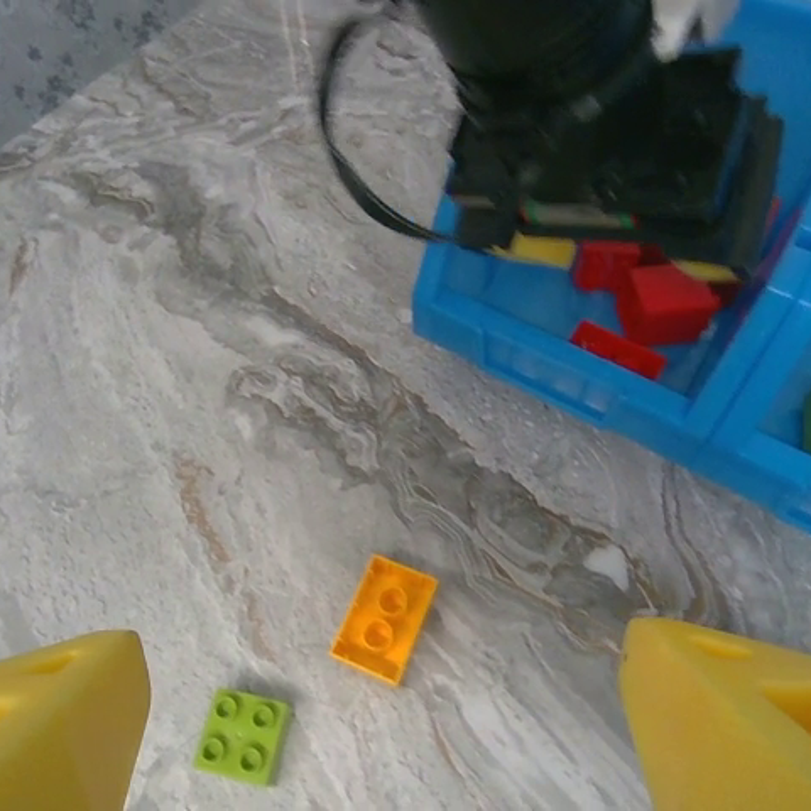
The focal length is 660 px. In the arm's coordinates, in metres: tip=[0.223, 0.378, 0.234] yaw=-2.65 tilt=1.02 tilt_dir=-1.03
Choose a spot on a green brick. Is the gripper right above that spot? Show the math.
Green brick: pixel (244, 735)
Going straight down, the gripper lands at: (426, 772)
Gap right in the image ~ -0.073 m
Gap up in the image ~ 0.013 m
Image right, in the arm's axes = (cos(yaw), sin(yaw)) = (cos(-2.65), sin(-2.65)) = (-0.882, -0.472)
Image up, in the arm's axes = (-sin(yaw), cos(yaw)) = (0.472, -0.882)
Move = gap right * image right + gap up * image up = -0.073 * (-0.882, -0.472) + 0.013 * (0.472, -0.882) = (0.071, 0.023) m
Goal = tip + move = (0.223, 0.378) + (0.071, 0.023) = (0.294, 0.401) m
Length of the move = sqrt(0.071**2 + 0.023**2) = 0.075 m
Lined up (within 0.02 m)? 0.075 >= 0.02, so no
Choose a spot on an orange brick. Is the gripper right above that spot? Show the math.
Orange brick: pixel (386, 619)
Going straight down, the gripper lands at: (426, 772)
Gap right in the image ~ -0.014 m
Gap up in the image ~ 0.057 m
Image right, in the arm's axes = (cos(yaw), sin(yaw)) = (cos(-2.65), sin(-2.65)) = (-0.882, -0.472)
Image up, in the arm's axes = (-sin(yaw), cos(yaw)) = (0.472, -0.882)
Move = gap right * image right + gap up * image up = -0.014 * (-0.882, -0.472) + 0.057 * (0.472, -0.882) = (0.039, -0.044) m
Goal = tip + move = (0.223, 0.378) + (0.039, -0.044) = (0.262, 0.334) m
Length of the move = sqrt(0.039**2 + (-0.044)**2) = 0.059 m
Lined up (within 0.02 m)? 0.059 >= 0.02, so no
